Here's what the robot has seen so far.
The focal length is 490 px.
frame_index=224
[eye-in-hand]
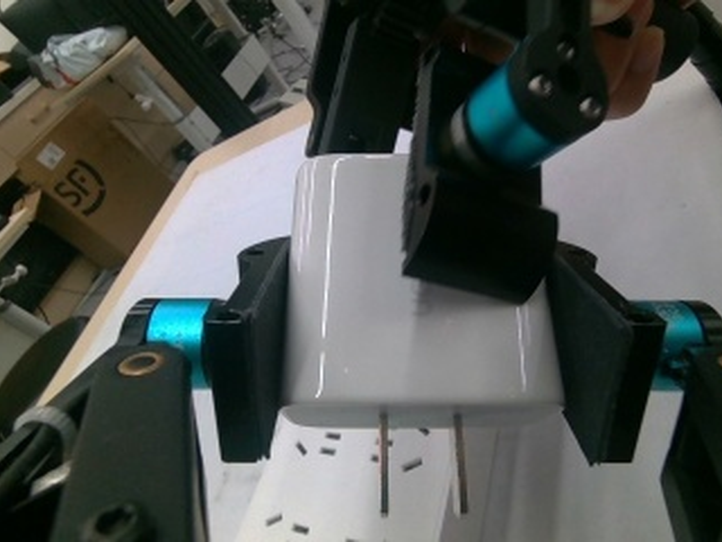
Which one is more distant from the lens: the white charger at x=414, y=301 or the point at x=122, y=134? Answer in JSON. {"value": "point at x=122, y=134"}
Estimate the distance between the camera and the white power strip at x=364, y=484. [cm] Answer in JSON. {"value_cm": 18.0}
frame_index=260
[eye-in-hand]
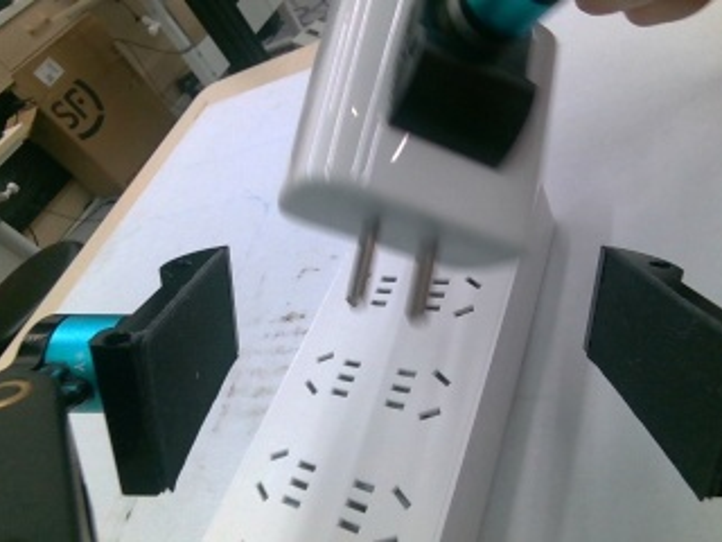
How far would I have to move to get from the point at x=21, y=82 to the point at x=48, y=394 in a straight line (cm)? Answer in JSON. {"value_cm": 286.4}
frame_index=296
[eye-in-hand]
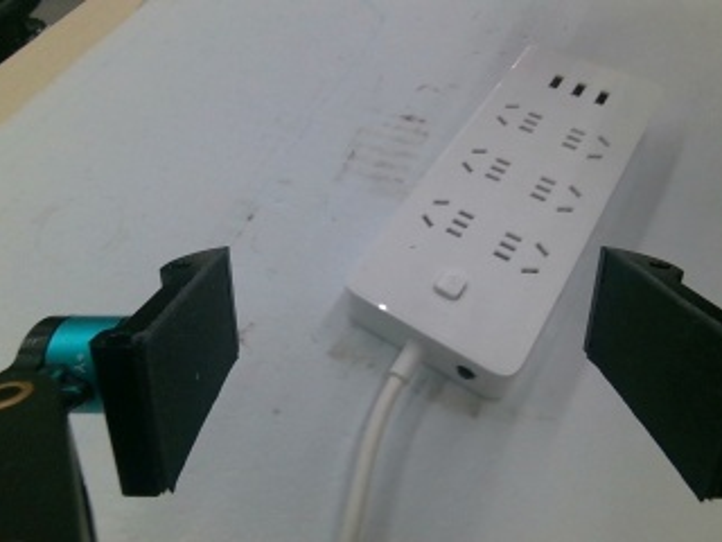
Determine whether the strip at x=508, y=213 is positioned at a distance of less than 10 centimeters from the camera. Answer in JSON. {"value": false}
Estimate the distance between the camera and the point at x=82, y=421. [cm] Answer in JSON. {"value_cm": 22.8}
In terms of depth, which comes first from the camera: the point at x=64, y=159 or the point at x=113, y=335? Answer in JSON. {"value": "point at x=113, y=335"}
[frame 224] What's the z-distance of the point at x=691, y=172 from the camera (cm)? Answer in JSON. {"value_cm": 22.7}
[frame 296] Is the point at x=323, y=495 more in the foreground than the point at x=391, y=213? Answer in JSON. {"value": true}
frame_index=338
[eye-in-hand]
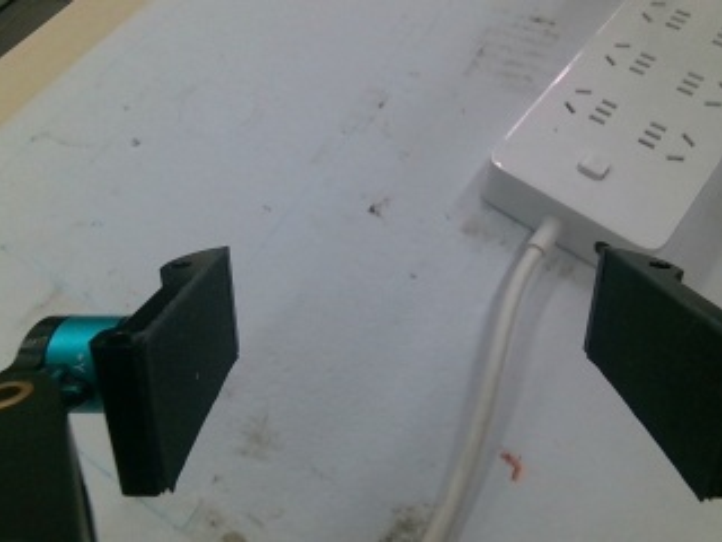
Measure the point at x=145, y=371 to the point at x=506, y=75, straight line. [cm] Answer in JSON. {"value_cm": 28.8}
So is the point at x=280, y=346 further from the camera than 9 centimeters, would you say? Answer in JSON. {"value": true}
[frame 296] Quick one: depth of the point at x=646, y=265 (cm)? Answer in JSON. {"value_cm": 9.3}
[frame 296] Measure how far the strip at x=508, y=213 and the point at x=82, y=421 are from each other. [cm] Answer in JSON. {"value_cm": 22.5}
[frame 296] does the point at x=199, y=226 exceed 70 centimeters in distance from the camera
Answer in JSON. {"value": false}
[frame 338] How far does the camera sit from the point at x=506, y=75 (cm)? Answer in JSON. {"value_cm": 29.6}
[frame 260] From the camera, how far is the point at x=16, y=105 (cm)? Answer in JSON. {"value_cm": 243.9}
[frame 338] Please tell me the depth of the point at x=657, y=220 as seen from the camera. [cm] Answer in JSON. {"value_cm": 20.9}
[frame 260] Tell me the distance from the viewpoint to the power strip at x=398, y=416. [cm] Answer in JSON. {"value_cm": 17.5}
